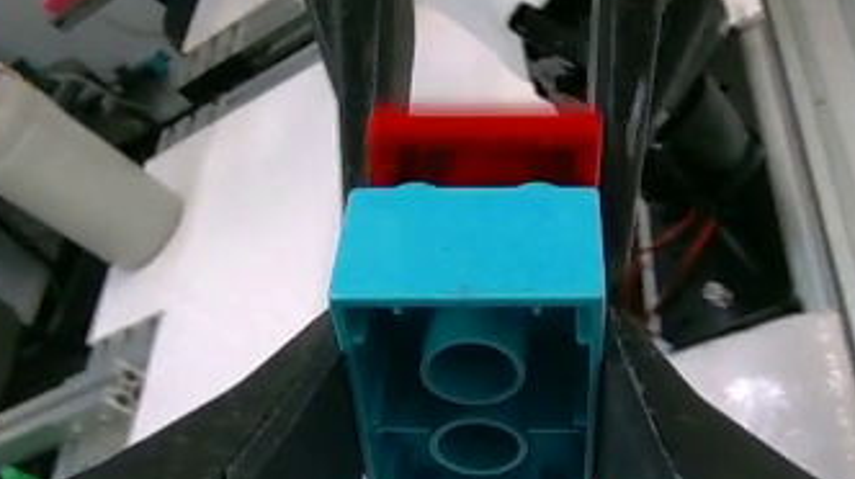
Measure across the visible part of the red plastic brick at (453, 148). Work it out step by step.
Real size ≈ 3.3 cm
Endpoints: (369, 148), (601, 148)
Size in the image = 601 - 369 = 232 px
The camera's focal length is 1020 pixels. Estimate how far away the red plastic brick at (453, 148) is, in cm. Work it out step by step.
Distance from the camera = focal length · real size / size in the image = 1020 · 3.3 / 232 = 14.5 cm
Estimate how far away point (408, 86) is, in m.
0.18
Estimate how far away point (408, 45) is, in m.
0.18
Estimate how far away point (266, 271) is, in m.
0.73
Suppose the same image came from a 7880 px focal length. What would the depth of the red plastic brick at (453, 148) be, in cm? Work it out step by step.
Distance from the camera = focal length · real size / size in the image = 7880 · 3.3 / 232 = 112.1 cm
